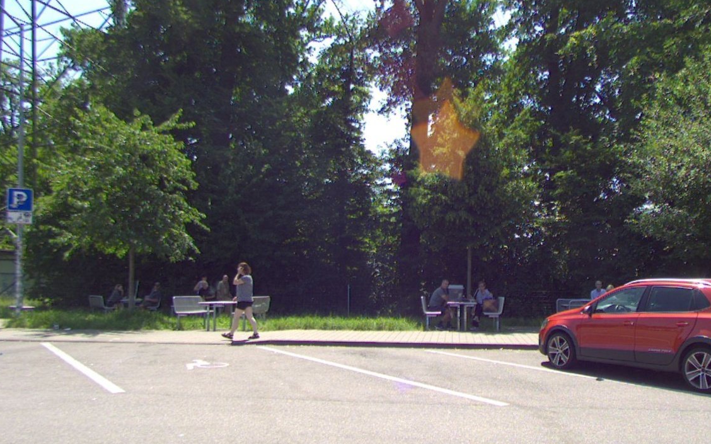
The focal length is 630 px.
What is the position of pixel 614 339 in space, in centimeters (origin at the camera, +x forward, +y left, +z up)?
(911, -391, -169)

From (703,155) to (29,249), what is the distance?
29313 millimetres

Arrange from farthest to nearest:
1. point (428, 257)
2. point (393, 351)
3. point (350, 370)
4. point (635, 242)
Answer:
point (428, 257) → point (635, 242) → point (393, 351) → point (350, 370)

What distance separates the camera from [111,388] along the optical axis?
8.09 m

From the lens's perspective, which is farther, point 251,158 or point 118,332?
point 251,158

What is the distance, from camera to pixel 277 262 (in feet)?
94.8

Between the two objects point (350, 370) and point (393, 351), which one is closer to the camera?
point (350, 370)

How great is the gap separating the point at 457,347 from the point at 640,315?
14.7 ft

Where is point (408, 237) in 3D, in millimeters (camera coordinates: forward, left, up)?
(29597, -2507, -682)

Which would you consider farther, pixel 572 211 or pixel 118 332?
pixel 572 211

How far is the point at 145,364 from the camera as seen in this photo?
34.3 ft

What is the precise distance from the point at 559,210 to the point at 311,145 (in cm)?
1107

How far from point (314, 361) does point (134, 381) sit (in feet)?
9.93

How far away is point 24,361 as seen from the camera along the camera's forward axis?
1081 cm

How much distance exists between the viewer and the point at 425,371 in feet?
31.2

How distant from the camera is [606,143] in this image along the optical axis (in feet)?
79.8

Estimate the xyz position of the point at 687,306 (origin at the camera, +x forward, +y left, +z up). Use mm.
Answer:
(8436, -4664, -1134)

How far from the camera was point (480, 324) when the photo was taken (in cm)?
1787

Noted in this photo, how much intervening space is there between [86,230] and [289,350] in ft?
28.0

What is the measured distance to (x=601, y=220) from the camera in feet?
79.6

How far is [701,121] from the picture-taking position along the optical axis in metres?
19.0

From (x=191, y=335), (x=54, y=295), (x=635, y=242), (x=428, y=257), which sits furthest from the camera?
(x=54, y=295)

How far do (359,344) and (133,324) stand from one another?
697 centimetres
